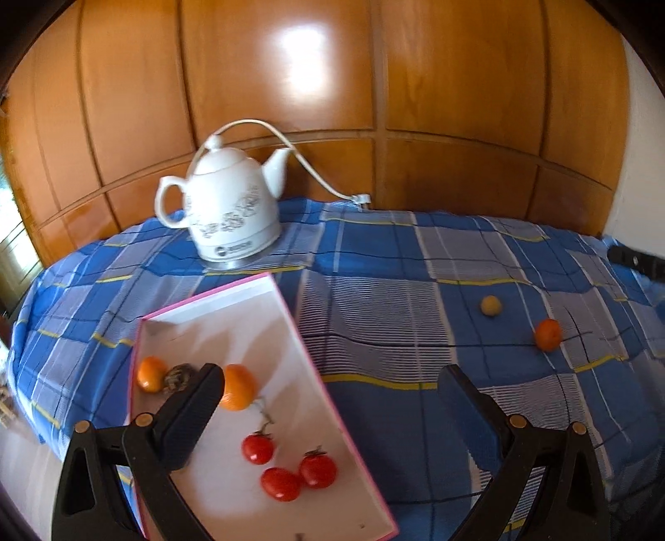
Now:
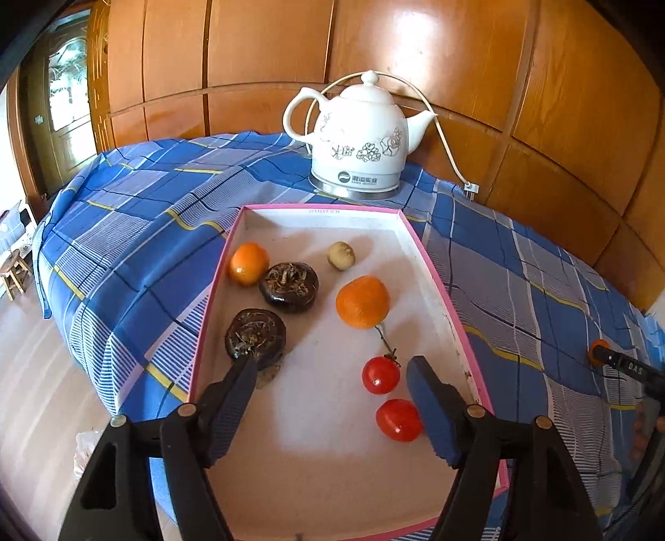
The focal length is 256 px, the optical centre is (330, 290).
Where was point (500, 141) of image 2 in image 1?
[376, 139]
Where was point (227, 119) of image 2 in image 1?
[131, 209]
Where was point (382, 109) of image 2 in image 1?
[232, 172]
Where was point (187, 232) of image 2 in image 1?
[112, 350]
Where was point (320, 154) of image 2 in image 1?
[195, 236]
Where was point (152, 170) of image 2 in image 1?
[80, 286]
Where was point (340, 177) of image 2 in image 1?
[218, 252]
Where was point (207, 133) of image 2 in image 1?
[118, 229]
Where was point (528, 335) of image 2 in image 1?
[436, 348]
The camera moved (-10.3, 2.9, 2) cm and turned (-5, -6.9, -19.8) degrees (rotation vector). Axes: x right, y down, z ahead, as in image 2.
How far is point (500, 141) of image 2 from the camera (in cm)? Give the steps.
In image 1: (376, 139)
Lens distortion: too large to triangulate
Depth: about 35.5 cm
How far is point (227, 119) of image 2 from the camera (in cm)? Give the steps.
In image 1: (131, 209)
Lens distortion: too large to triangulate
Depth: about 54.9 cm
